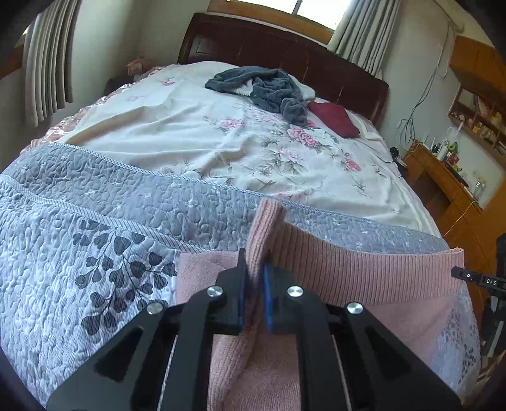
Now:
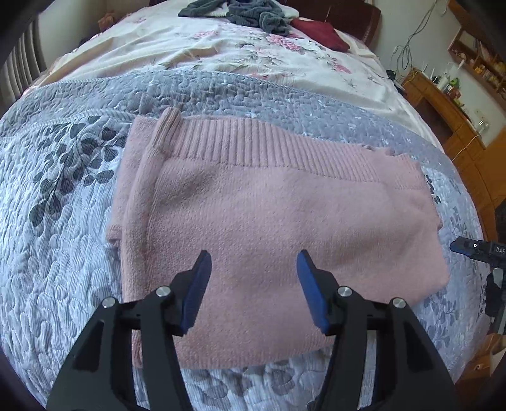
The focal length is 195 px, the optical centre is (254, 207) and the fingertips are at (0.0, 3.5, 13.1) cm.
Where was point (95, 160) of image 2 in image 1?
[145, 284]
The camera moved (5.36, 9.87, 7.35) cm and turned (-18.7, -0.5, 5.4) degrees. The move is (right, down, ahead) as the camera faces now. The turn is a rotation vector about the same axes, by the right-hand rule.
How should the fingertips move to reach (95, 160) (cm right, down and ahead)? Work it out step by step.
In image 1: (145, 284)
Lens distortion: too large to triangulate
Depth by eye ≈ 17.0 cm
Right of the camera ≈ -19.1 cm
Down from the camera ≈ -5.7 cm
From the fingertips = (right, down, depth) - fingertips = (-19.1, -5.7, 17.0) - (0.0, 3.5, 13.1) = (-19.1, -9.2, 3.9) cm
If I closed now, would that point be between the fingertips? no
